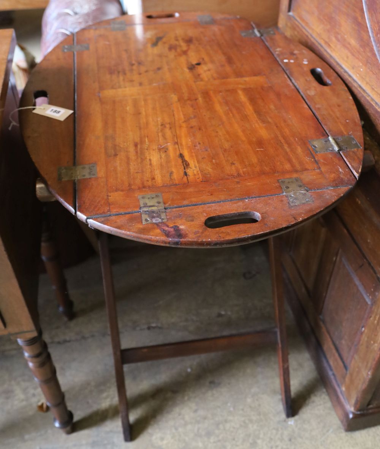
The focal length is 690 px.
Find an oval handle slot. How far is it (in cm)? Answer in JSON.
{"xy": [231, 219], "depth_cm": 142.5}
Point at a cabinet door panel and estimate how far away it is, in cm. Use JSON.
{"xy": [345, 308], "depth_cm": 182.1}
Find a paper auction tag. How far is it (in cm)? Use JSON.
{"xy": [53, 112], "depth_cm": 161.6}
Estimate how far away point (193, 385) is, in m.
2.001
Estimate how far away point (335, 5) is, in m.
1.706
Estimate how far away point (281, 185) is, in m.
1.452
